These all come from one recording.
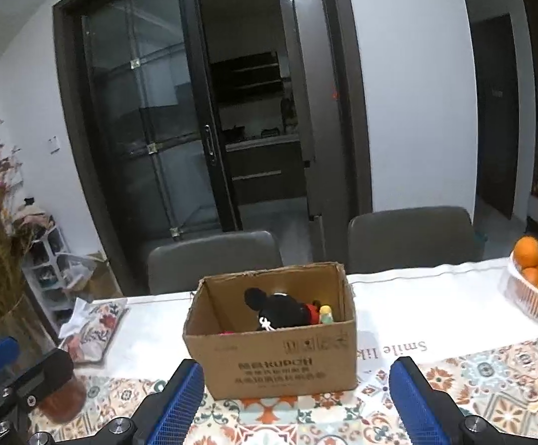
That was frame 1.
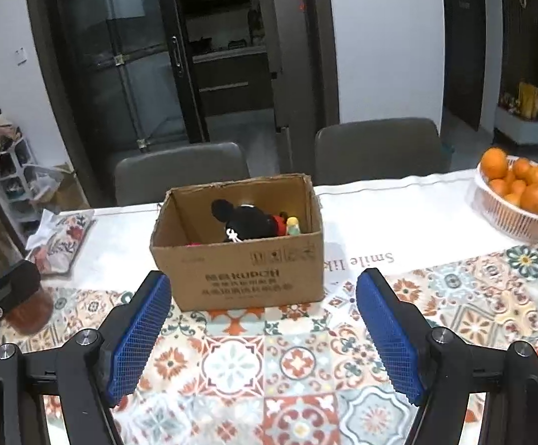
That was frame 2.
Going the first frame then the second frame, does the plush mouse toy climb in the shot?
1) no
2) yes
2
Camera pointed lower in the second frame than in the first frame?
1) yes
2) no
1
